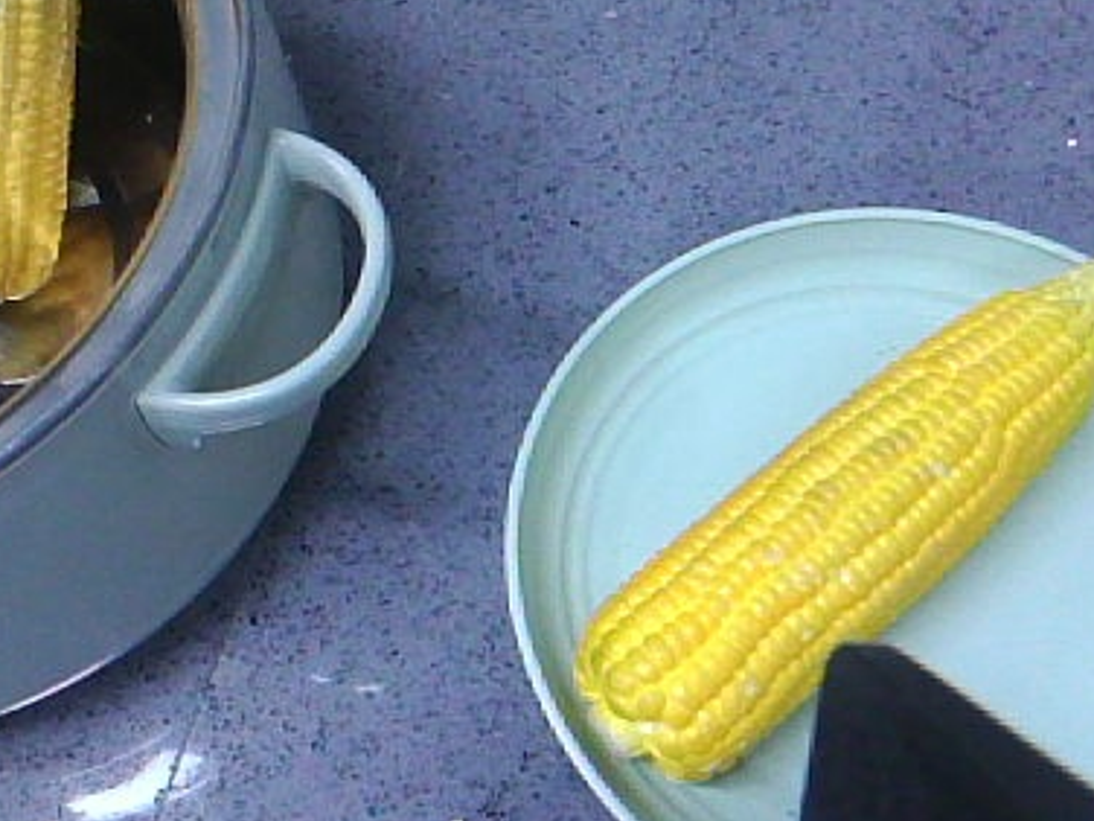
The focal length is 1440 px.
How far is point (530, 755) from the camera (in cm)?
37.9
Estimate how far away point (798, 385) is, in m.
0.404
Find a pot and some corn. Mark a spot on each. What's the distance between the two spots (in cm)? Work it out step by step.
Pot: pixel (65, 519), depth ~ 31.1 cm
Corn: pixel (859, 516), depth ~ 33.9 cm
Gap across the image ~ 17.9 cm
Depth gap = 33.9 - 31.1 = 2.8 cm
Distance = sqrt(gap across the image**2 + depth gap**2) = sqrt(17.9**2 + 2.8**2) = 18.1 cm
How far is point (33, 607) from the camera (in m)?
0.328
